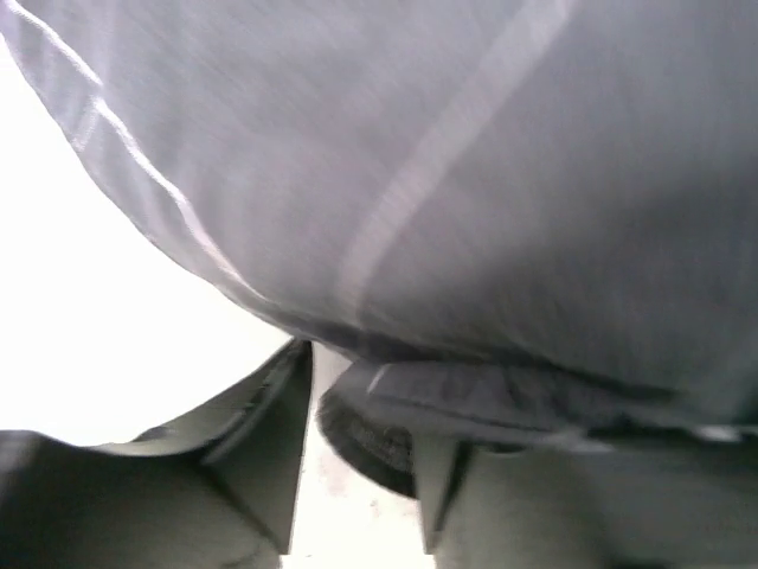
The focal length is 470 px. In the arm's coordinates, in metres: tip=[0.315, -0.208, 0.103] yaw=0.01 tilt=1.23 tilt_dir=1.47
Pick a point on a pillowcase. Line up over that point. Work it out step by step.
Pillowcase: at (474, 178)
Where the gripper would land: (360, 343)
Gap right in the image ~ 0.001 m
Gap up in the image ~ 0.017 m
Image right, in the arm's axes = (cos(yaw), sin(yaw)) = (cos(0.01), sin(0.01)) = (1.000, 0.010)
Image up, in the arm's axes = (-sin(yaw), cos(yaw)) = (-0.010, 1.000)
Move = gap right * image right + gap up * image up = 0.001 * (1.000, 0.010) + 0.017 * (-0.010, 1.000) = (0.001, 0.017) m
Target = tip + move = (0.315, -0.208) + (0.001, 0.017) = (0.316, -0.191) m
Length of the move = sqrt(0.001**2 + 0.017**2) = 0.017 m
Already lined up (within 0.02 m)? 0.017 < 0.02, so yes
